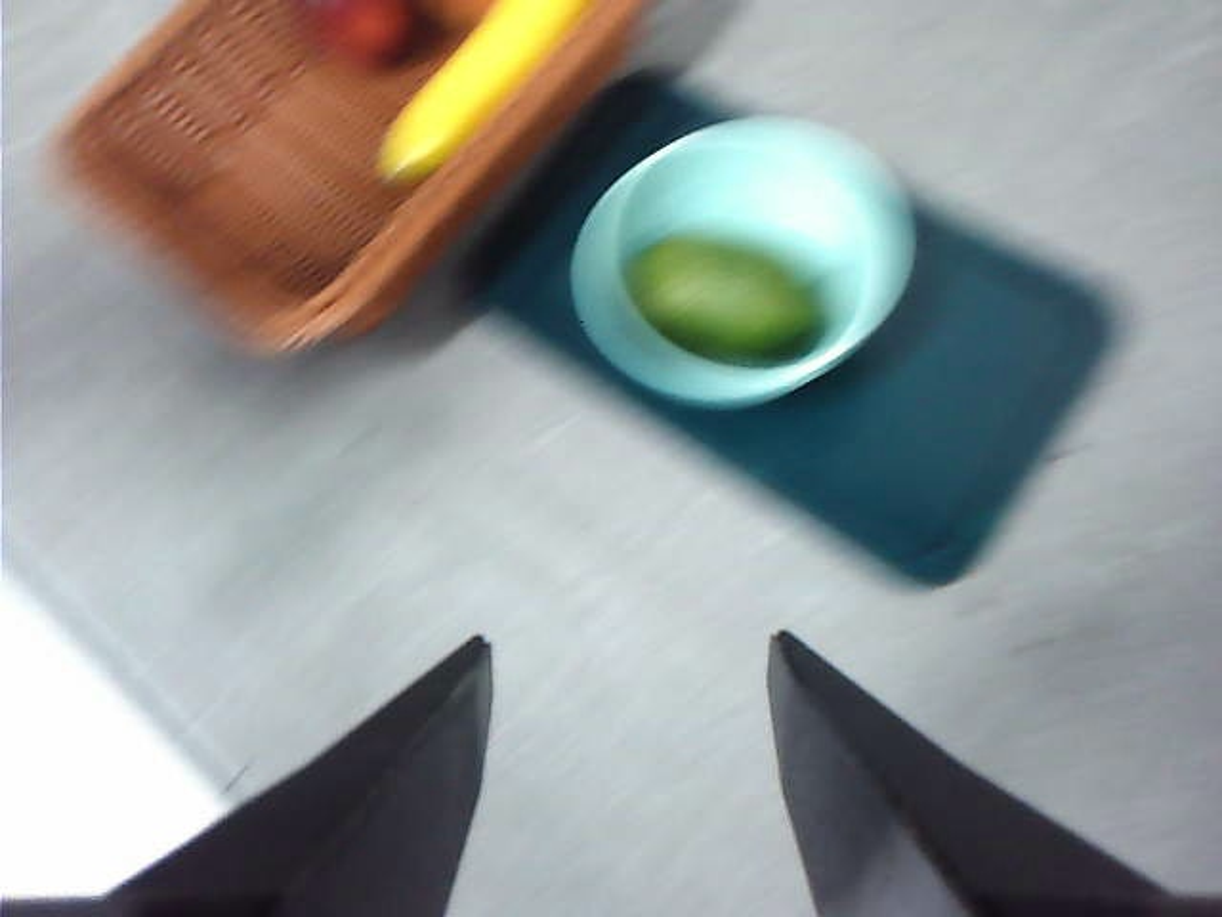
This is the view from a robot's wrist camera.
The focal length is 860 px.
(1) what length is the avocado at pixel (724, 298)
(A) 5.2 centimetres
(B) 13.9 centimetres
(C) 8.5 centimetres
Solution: (C)
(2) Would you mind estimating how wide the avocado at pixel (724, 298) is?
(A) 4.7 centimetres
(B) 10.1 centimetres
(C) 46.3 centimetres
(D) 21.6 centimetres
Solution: (A)
